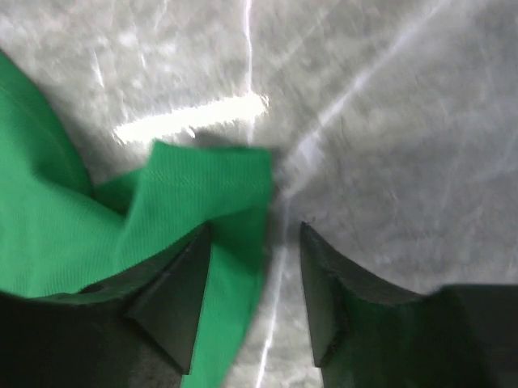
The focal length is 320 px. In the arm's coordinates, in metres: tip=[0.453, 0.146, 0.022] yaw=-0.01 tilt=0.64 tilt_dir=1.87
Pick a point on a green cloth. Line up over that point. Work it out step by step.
Green cloth: pixel (70, 234)
Where the gripper would land: (254, 230)
Error right in the picture: about -0.085 m
Error up in the picture: about -0.002 m
Picture right, in the arm's axes = (cos(yaw), sin(yaw)) = (cos(-0.01), sin(-0.01)) = (1.000, -0.010)
Picture up, in the arm's axes = (-sin(yaw), cos(yaw)) = (0.010, 1.000)
Move = error right * picture right + error up * picture up = -0.085 * (1.000, -0.010) + (-0.002) * (0.010, 1.000) = (-0.085, -0.001) m
New position = tip + move = (0.453, 0.146) + (-0.085, -0.001) = (0.368, 0.145) m
Length of the move = sqrt((-0.085)^2 + (-0.001)^2) = 0.085 m
Lined up already (within 0.02 m)? 0.085 >= 0.02, so no
